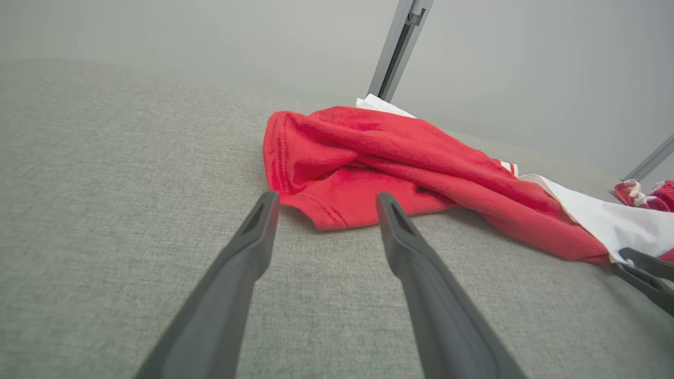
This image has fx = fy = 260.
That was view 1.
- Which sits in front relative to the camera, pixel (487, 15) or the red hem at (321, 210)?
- The red hem at (321, 210).
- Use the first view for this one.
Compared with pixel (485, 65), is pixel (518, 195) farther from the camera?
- No.
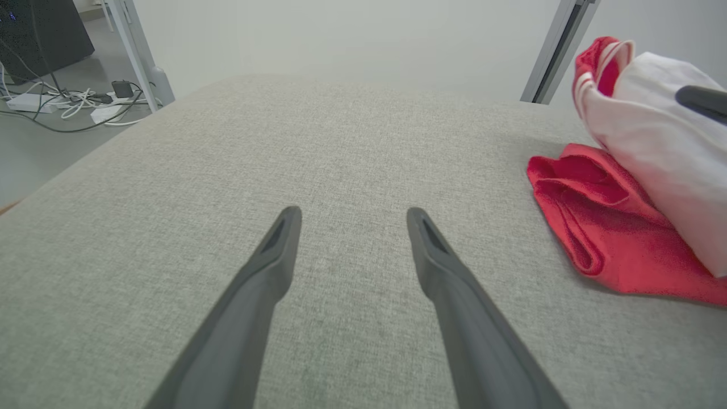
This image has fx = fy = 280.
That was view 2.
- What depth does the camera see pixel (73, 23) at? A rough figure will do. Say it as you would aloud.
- One thousand three hundred seventy-four millimetres.
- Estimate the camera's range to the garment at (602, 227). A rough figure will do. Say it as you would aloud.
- One hundred seventy-two millimetres.
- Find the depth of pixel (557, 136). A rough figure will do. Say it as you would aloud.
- Two hundred eighty-nine millimetres.
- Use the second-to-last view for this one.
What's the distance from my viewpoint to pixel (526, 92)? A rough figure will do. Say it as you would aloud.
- Seven hundred three millimetres.
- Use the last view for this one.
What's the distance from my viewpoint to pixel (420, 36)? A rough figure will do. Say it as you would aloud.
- Six hundred twenty-three millimetres.
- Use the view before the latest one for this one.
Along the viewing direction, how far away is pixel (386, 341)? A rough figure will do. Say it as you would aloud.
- One hundred thirty-four millimetres.
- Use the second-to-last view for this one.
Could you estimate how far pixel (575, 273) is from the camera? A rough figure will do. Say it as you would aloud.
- Two hundred five millimetres.
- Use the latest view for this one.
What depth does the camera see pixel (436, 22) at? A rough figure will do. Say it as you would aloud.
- Five hundred ninety-eight millimetres.
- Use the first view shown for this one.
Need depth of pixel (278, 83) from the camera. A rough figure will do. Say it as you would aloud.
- Six hundred forty-six millimetres.
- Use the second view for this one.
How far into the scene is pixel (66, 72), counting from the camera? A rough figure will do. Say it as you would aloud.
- One thousand three hundred sixty-three millimetres.
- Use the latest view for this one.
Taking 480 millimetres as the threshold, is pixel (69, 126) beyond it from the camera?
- Yes.
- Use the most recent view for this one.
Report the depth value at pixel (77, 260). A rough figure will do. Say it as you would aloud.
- One hundred sixty-three millimetres.
